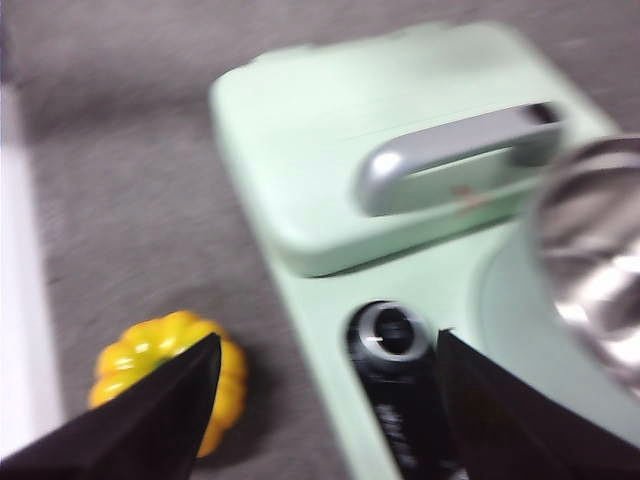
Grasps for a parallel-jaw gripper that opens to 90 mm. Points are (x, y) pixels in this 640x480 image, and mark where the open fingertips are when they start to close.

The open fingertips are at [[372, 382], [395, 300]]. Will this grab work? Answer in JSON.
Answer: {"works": true}

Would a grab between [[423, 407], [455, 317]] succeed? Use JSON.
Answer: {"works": false, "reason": "slips"}

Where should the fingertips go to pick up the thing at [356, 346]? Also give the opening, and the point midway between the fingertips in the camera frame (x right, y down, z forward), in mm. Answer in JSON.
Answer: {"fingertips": [[371, 388], [399, 297]], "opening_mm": 55, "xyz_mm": [32, 56, 248]}

